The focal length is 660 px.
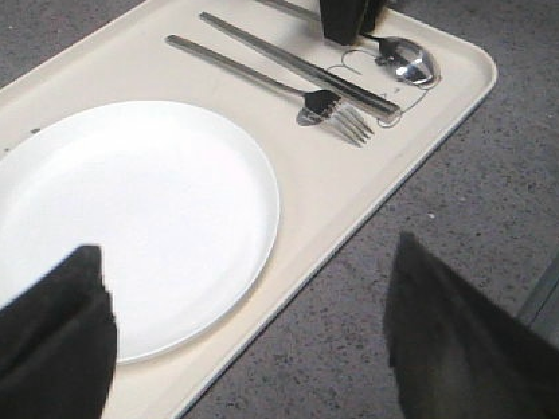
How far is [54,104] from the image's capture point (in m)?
0.47

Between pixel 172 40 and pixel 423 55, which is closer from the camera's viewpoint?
pixel 423 55

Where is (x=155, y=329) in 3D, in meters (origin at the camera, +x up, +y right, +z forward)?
(-0.063, -0.065, 0.353)

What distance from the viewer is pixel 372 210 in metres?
0.39

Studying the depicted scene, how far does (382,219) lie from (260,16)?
0.729 ft

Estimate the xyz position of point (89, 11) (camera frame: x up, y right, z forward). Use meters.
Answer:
(0.169, -0.163, 0.547)

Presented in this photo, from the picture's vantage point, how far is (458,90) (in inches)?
17.56

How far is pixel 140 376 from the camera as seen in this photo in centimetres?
33.9

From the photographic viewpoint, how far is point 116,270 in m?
0.38

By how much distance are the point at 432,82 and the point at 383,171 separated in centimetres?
8.7

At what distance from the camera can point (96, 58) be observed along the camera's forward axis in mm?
502

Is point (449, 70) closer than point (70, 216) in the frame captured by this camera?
No

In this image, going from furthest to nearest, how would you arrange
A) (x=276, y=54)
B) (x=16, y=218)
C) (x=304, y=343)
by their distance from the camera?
(x=276, y=54)
(x=16, y=218)
(x=304, y=343)

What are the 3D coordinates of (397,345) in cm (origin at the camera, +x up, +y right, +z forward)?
(-2.3, 2.0, 11.6)

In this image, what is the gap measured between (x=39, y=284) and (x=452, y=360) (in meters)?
0.06

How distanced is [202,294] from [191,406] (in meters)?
0.06

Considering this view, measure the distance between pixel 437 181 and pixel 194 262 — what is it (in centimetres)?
15.3

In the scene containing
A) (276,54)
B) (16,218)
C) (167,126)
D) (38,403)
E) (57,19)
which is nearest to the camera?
(38,403)

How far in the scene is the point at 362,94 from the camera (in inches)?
17.59

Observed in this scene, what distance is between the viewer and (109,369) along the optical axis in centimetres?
11.2

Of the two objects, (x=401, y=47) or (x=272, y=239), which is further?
(x=401, y=47)

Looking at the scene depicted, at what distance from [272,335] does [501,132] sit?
7.80 inches

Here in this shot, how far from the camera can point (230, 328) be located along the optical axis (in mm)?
353
